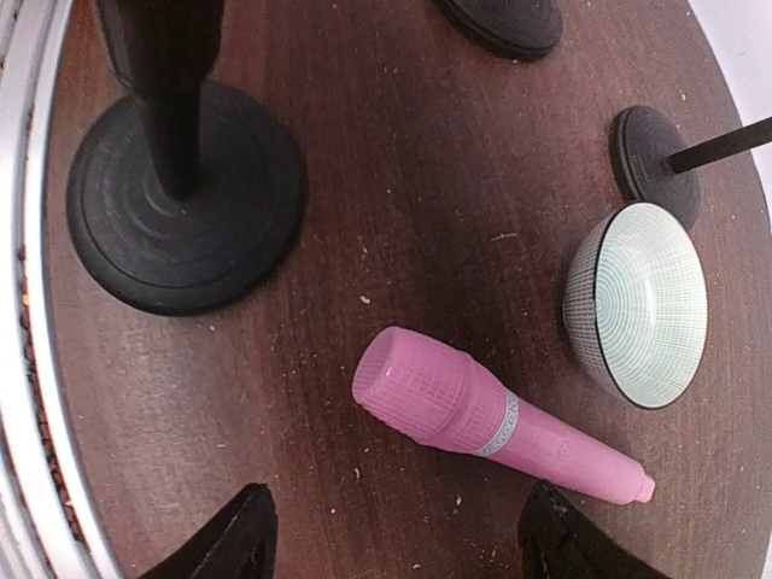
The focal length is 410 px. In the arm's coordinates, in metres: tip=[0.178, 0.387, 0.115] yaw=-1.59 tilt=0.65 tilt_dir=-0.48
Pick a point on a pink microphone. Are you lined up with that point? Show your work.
Pink microphone: pixel (425, 386)
Spot straight below the gripper: (332, 434)
Offset right in the picture ≈ 0.029 m
Offset up in the picture ≈ 0.026 m
Picture right, in the arm's axes = (cos(yaw), sin(yaw)) = (cos(-1.59), sin(-1.59)) = (-0.019, -1.000)
Picture up, in the arm's axes = (-sin(yaw), cos(yaw)) = (1.000, -0.019)
Move = offset right × picture right + offset up × picture up = 0.029 × (-0.019, -1.000) + 0.026 × (1.000, -0.019) = (0.025, -0.029) m
New position = tip + move = (0.178, 0.387) + (0.025, -0.029) = (0.203, 0.358) m
Distance to move = √(0.025² + (-0.029)²) = 0.038 m
Lined up (within 0.02 m)? 0.038 ≥ 0.02, so no
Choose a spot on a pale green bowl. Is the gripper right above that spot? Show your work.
Pale green bowl: pixel (636, 298)
Spot straight below the gripper: (332, 434)
Offset right in the picture ≈ 0.181 m
Offset up in the picture ≈ 0.064 m
Picture right, in the arm's axes = (cos(yaw), sin(yaw)) = (cos(-1.59), sin(-1.59)) = (-0.019, -1.000)
Picture up, in the arm's axes = (-sin(yaw), cos(yaw)) = (1.000, -0.019)
Move = offset right × picture right + offset up × picture up = 0.181 × (-0.019, -1.000) + 0.064 × (1.000, -0.019) = (0.061, -0.182) m
New position = tip + move = (0.178, 0.387) + (0.061, -0.182) = (0.239, 0.205) m
Distance to move = √(0.061² + (-0.182)²) = 0.192 m
Lined up (within 0.02 m)? 0.192 ≥ 0.02, so no
